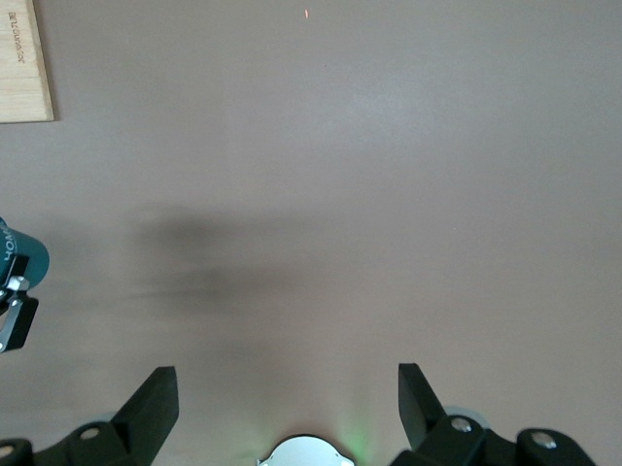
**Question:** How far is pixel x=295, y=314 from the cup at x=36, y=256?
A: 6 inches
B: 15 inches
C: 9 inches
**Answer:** B: 15 inches

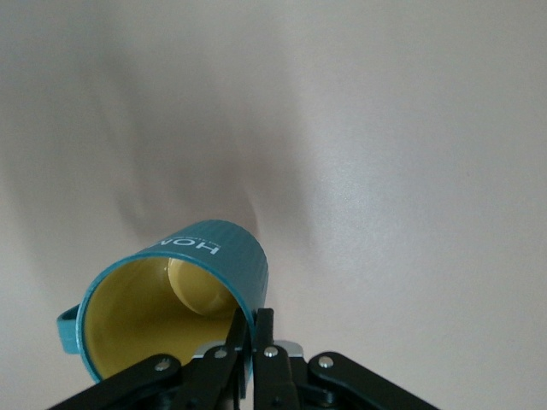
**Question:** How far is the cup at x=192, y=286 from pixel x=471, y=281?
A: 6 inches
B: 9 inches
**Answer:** B: 9 inches

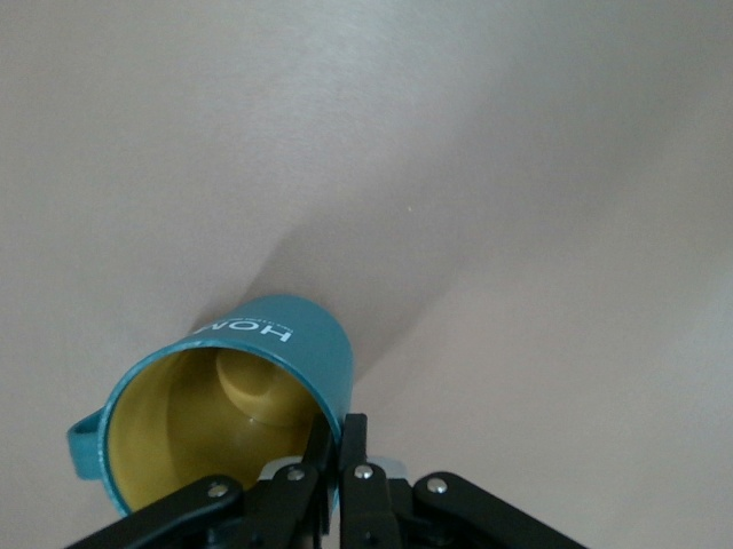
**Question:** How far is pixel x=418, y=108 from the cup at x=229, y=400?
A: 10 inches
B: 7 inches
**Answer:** B: 7 inches

